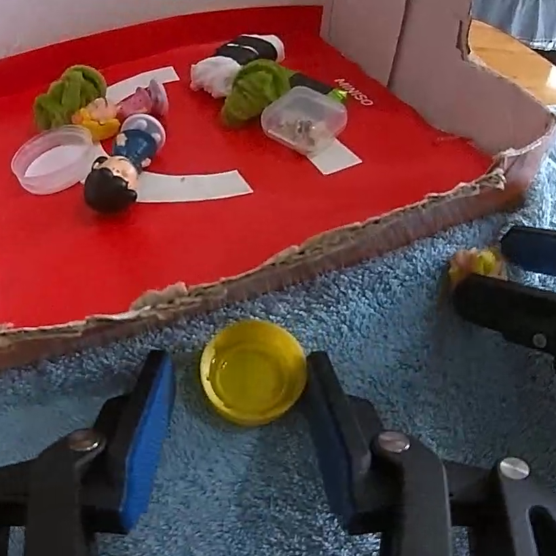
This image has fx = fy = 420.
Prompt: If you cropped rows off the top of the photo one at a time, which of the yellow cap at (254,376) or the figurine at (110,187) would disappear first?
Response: The figurine

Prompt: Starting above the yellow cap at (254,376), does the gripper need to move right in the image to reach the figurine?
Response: No

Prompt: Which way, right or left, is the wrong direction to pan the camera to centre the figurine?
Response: Right

